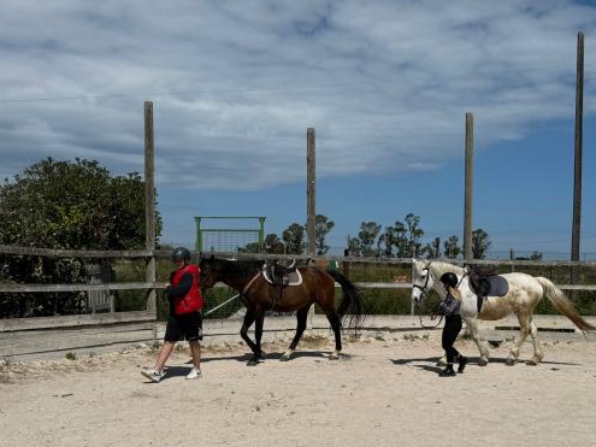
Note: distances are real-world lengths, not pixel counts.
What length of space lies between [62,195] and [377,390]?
61.6 ft

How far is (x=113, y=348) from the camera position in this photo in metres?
11.7

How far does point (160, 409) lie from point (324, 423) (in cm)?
173

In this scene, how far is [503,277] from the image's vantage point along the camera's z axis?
35.6 ft

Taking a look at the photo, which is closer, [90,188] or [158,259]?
[158,259]

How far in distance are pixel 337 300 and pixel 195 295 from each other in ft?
23.8

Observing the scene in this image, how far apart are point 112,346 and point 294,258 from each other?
3432 millimetres

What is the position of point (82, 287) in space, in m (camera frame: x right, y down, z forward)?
(-3.11, 0.94, 11.09)

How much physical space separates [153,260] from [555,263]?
7502 millimetres

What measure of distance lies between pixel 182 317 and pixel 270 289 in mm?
2070

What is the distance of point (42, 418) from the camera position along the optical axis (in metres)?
7.04

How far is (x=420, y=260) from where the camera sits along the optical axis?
34.7 feet

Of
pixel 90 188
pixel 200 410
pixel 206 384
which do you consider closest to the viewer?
pixel 200 410

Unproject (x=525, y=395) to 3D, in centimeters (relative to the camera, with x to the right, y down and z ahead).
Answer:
(259, 196, 817)

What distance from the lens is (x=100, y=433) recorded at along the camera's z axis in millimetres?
6463

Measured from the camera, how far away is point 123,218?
25.4 meters

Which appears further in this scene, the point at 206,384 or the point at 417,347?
the point at 417,347

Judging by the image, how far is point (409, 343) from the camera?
13.1 metres

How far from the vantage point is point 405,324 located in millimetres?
14237

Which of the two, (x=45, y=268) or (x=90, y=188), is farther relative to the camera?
(x=90, y=188)

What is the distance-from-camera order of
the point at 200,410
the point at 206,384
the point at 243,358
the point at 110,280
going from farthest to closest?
the point at 110,280
the point at 243,358
the point at 206,384
the point at 200,410

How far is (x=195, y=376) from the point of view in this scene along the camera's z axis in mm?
9212

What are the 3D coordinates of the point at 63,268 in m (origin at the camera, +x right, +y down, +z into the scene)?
(-3.78, 0.74, 12.46)
